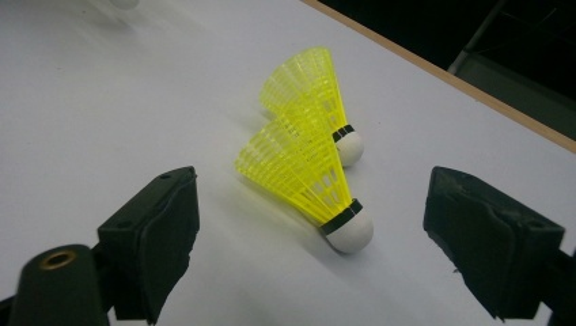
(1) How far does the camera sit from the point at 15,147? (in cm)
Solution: 16.5 cm
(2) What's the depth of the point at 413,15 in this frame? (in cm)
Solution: 143.6 cm
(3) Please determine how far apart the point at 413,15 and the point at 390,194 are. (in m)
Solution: 1.533 m
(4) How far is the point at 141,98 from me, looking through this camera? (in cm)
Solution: 21.7 cm
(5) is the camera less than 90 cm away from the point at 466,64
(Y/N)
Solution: N
